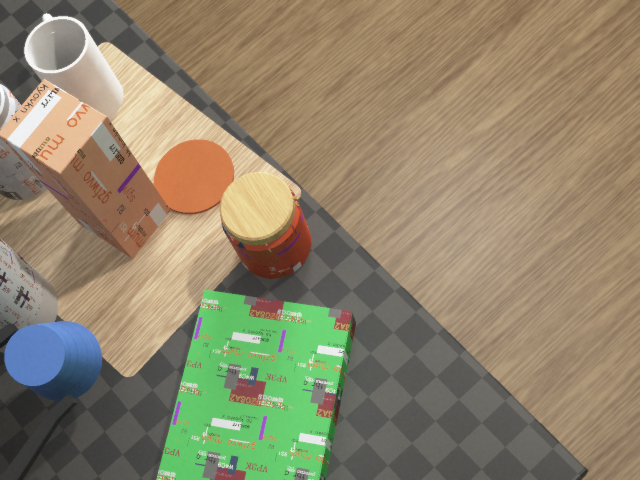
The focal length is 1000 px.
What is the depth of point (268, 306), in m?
0.951
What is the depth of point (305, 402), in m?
0.910
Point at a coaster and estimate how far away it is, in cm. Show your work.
Position in the image: (194, 176)
Edges: (163, 197), (228, 154)
Size in the image = √((228 − 163)² + (197 − 154)²) = 78 px
Physical size ≈ 8.2 cm
Depth = focal length × physical size / size in the image = 1000 × 8.2 / 78 = 105.1 cm
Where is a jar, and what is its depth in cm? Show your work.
Position in the image: (265, 225)
Edges: (232, 244), (299, 206)
Size in the image = √((299 − 232)² + (244 − 206)²) = 77 px
Physical size ≈ 7.1 cm
Depth = focal length × physical size / size in the image = 1000 × 7.1 / 77 = 92.2 cm
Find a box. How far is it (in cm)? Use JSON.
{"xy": [86, 167], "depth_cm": 87.6}
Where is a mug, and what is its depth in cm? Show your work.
Position in the image: (83, 74)
Edges: (30, 33), (120, 85)
Size in the image = √((120 − 30)² + (85 − 33)²) = 104 px
Physical size ≈ 11.1 cm
Depth = focal length × physical size / size in the image = 1000 × 11.1 / 104 = 106.7 cm
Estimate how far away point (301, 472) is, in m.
0.886
